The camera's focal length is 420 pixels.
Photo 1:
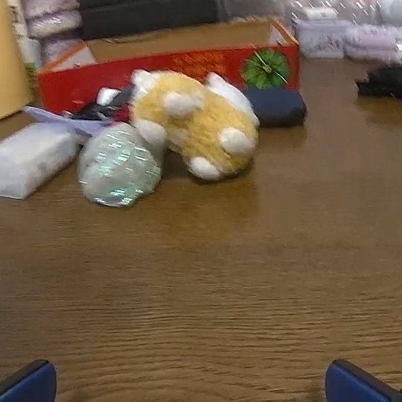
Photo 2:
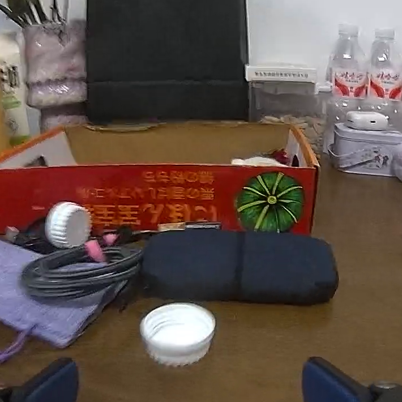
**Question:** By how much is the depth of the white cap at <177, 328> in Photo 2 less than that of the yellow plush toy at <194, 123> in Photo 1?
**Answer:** 4.9 centimetres.

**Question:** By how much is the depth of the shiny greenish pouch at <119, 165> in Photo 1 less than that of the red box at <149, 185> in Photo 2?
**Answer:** 6.2 centimetres.

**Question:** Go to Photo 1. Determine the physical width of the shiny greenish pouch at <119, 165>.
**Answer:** 6.3 centimetres.

